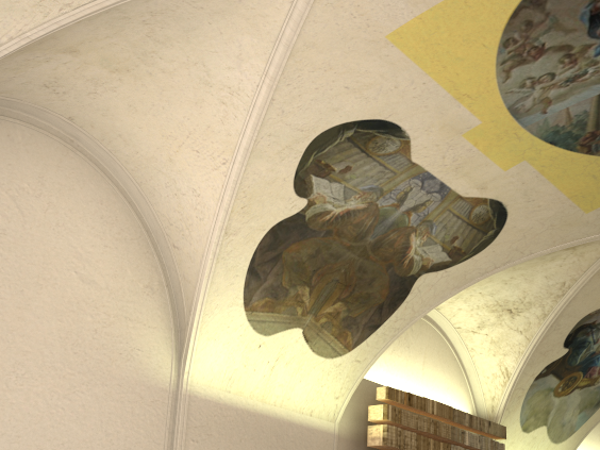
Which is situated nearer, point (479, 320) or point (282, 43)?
point (282, 43)

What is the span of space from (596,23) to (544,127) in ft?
6.29

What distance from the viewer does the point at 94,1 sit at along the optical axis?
27.7 feet

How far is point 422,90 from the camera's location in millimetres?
10538

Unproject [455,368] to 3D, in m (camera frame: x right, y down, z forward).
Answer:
(2.82, 2.59, 16.84)

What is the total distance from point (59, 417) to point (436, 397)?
8.01 m

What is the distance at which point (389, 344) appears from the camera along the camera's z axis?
13.9 metres

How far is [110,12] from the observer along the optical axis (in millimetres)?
8742

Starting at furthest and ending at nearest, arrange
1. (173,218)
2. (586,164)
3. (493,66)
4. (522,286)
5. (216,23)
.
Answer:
(522,286)
(586,164)
(173,218)
(493,66)
(216,23)

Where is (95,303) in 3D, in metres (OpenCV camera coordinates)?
(-2.28, 0.88, 10.54)

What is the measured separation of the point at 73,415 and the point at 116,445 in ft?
2.19

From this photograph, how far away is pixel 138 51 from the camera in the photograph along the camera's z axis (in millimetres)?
9609

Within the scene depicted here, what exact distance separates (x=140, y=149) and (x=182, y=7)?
2201 millimetres

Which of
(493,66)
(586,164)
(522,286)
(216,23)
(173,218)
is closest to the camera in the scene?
(216,23)

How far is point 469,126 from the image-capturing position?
36.9 ft

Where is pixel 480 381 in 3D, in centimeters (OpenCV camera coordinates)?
(331, 286, 1704)

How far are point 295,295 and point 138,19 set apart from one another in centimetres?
444

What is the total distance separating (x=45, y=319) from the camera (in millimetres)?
9963

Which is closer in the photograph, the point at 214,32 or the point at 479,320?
the point at 214,32

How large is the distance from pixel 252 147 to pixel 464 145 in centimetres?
275

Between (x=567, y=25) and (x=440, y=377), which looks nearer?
(x=567, y=25)

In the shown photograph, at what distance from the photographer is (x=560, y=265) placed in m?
15.0

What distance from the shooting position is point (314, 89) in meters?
10.1
